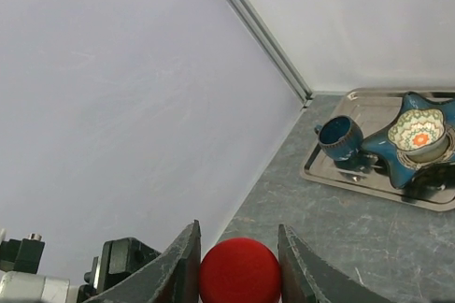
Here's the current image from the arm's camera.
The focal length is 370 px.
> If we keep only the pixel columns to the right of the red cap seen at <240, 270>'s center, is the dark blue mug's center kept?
yes
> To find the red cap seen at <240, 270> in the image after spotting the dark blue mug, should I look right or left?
left
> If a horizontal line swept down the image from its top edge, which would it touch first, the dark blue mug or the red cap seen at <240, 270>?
the dark blue mug
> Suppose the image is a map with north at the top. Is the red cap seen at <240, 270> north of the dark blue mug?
no
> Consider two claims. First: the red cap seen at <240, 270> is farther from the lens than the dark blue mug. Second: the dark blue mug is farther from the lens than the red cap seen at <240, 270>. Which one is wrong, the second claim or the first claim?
the first claim
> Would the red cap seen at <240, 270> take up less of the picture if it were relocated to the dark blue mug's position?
yes
